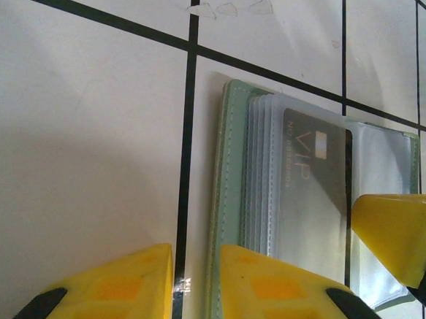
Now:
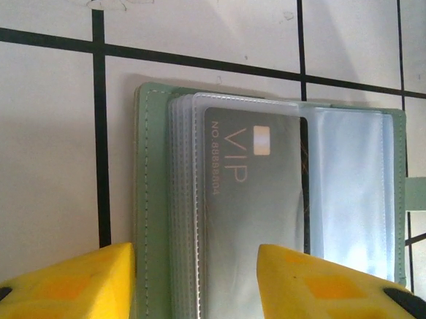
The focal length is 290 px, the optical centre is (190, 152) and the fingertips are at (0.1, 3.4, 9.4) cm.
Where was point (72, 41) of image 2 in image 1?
[173, 38]
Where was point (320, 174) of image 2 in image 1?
[359, 182]
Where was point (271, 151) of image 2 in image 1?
[327, 156]
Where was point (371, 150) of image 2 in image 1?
[394, 167]
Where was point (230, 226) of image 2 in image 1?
[296, 218]
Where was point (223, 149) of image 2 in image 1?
[294, 147]
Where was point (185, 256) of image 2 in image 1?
[258, 244]
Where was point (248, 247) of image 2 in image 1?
[307, 240]
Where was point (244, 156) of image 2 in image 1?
[308, 157]
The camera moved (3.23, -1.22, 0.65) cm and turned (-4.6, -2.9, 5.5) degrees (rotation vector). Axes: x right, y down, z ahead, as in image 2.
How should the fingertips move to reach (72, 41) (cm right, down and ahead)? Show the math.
Match in image 1: (173, 38)
Lens distortion: small
Without the rotation = (173, 38) rotated by (4.6, 2.9, -5.5) degrees = (175, 12)
Parallax in x = 175 - 72 = 103 px
Pixels from centre = 175 - 190 = -15 px
Depth = (focal length · move right - pixels from centre · move ahead) / parallax = (290 · 3.23 - (-15) · 0.65) / 103 = (936.7 - (-9.75)) / 103 = 946.45 / 103 = 9.2 cm
Right of the camera = (x - centre x) · depth / focal length = (72 - 190) · 9.2 / 290 = -3.7 cm
Down from the camera = (y - centre y) · depth / focal length = (41 - 152) · 9.2 / 290 = -3.5 cm
From the fingertips = (right, down, depth) - fingertips = (-3.7, -3.5, 9.2) - (0.1, 3.4, 9.4) = (-3.8, -6.9, -0.2) cm
Between the fingers? no
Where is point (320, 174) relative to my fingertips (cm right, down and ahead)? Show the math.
Match in image 1: (359, 182)
Lens distortion: small
Without the rotation = (359, 182) rotated by (4.6, 2.9, -5.5) degrees = (380, 142)
Parallax in x = 380 - 320 = 60 px
Pixels from centre = 380 - 190 = 190 px
Depth = (focal length · move right - pixels from centre · move ahead) / parallax = (290 · 3.23 - 190 · 0.65) / 60 = (936.7 - 123.5) / 60 = 813.2 / 60 = 13.6 cm
Right of the camera = (x - centre x) · depth / focal length = (320 - 190) · 13.6 / 290 = 6.1 cm
Down from the camera = (y - centre y) · depth / focal length = (174 - 152) · 13.6 / 290 = 1.0 cm
From the fingertips = (right, down, depth) - fingertips = (6.1, 1.0, 13.6) - (0.1, 3.4, 9.4) = (6.0, -2.4, 4.2) cm
Between the fingers? no
